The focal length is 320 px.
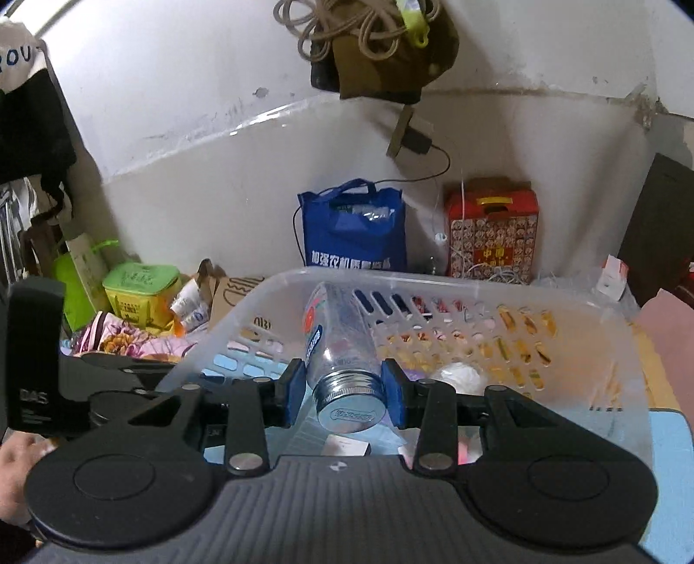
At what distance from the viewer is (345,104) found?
27.12 inches

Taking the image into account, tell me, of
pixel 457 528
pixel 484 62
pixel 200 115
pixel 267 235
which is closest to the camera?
pixel 457 528

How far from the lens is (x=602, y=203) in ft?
2.421

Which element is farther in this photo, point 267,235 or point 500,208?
point 267,235

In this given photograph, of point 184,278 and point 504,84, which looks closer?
point 504,84

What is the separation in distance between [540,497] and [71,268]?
3.873ft

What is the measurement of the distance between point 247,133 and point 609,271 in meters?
1.117

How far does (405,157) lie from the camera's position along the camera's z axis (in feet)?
2.477

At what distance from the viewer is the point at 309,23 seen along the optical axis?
1.435ft

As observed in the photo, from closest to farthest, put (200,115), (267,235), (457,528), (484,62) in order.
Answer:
(457,528) → (484,62) → (200,115) → (267,235)

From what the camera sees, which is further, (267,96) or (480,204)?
(480,204)

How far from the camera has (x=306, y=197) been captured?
795 mm

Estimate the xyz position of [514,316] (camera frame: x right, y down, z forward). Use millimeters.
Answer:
(119, 17, 204)

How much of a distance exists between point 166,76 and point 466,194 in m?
0.879

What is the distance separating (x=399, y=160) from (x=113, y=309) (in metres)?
1.000

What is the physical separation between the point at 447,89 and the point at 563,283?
688 mm

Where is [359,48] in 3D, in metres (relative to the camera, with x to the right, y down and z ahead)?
(0.025, -0.406, 0.428)

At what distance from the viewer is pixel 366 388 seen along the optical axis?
115 mm

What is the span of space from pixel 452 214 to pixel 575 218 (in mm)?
432

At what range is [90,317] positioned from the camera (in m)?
0.855

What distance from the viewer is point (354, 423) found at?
121 mm

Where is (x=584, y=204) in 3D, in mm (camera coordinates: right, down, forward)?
(731, -265, 755)

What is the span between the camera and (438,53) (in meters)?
0.429
